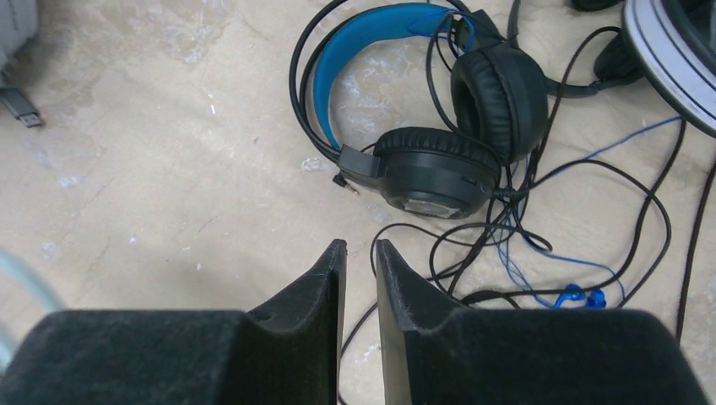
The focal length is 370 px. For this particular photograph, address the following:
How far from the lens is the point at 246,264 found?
361 millimetres

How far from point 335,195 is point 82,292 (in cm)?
26.9

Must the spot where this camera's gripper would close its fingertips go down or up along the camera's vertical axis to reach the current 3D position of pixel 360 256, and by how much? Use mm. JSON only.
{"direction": "down", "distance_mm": 32}

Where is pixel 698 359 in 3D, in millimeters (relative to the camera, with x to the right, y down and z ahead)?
(332, 150, 361)

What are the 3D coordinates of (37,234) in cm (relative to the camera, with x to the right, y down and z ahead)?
(-32.5, 2.5, 36.0)

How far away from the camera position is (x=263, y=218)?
1.187 feet

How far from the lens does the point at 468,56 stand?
0.937 feet

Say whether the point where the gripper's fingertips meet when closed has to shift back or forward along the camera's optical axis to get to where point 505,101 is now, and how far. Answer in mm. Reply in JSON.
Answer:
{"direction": "forward", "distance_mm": 116}

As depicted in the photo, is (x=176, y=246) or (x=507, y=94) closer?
(x=507, y=94)

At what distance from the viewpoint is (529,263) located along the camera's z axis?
36.1 cm

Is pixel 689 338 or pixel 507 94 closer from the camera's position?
pixel 507 94

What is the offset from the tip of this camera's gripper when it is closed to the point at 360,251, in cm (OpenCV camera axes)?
(-0.3, 2.7, 21.2)

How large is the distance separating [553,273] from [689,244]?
0.466ft

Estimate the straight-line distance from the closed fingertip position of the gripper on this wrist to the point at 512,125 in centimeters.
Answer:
18.0

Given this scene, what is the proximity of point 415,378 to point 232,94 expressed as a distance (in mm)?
365

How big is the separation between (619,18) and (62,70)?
563 millimetres

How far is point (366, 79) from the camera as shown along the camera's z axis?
36.5cm

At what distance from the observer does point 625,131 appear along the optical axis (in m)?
0.37

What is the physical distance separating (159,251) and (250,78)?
0.19 metres

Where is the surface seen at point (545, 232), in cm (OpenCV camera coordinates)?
(18.0, 2.4, 36.2)

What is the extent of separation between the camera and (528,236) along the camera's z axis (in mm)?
362

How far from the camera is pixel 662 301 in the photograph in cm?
36.2

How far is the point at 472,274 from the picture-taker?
1.184 ft

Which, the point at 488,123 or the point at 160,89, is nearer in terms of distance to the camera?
the point at 488,123

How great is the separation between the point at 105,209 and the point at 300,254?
20.0 cm
